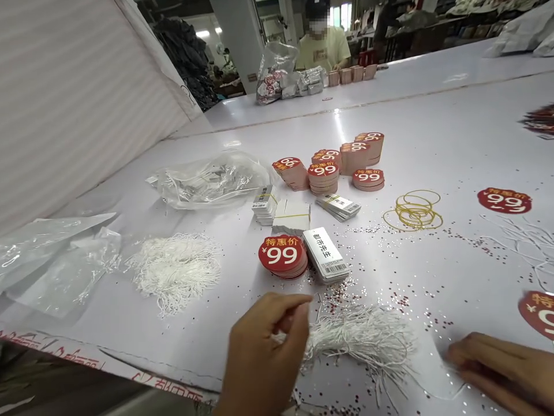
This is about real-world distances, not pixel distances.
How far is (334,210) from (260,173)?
25.3 cm

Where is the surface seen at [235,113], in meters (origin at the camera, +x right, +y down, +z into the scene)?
(-0.608, -1.854, 2.664)

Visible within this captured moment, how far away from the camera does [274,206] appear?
396mm

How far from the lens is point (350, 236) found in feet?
1.11

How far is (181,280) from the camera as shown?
327 mm

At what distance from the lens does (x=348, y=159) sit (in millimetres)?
437

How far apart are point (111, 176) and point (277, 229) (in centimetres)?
106.3

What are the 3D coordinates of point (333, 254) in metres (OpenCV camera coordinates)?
(0.080, 0.087, 0.254)

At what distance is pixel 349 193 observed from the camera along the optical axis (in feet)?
1.40

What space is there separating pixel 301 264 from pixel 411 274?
0.554ft

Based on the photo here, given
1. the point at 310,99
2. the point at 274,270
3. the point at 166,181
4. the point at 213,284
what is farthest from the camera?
the point at 310,99

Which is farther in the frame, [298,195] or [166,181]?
[298,195]

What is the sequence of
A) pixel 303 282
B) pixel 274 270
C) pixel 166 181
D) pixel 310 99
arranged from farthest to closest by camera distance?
pixel 310 99 > pixel 166 181 > pixel 303 282 > pixel 274 270

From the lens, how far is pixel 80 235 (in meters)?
0.56

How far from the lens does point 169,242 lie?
1.251ft

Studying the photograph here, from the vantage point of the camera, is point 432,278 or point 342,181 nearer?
point 432,278

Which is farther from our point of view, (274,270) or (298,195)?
(298,195)

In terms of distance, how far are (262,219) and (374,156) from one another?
0.35 metres

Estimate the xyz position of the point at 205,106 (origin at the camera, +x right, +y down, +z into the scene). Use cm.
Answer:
(-92.1, -173.6, 232.2)

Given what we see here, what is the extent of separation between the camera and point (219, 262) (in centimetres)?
36.2

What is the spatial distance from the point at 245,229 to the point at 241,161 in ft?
0.75

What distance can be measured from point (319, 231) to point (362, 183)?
0.21m

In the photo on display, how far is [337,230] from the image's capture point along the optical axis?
35.5 centimetres
